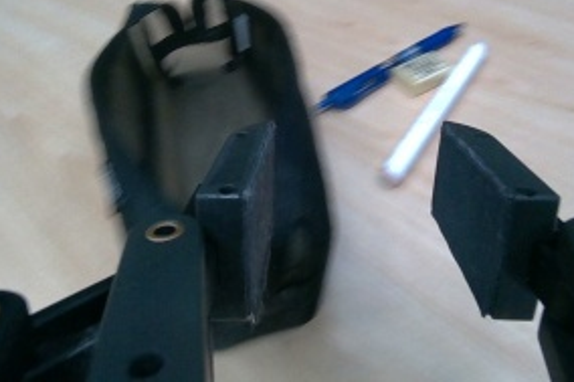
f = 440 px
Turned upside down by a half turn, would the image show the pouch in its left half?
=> No.
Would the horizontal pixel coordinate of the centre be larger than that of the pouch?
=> Yes.
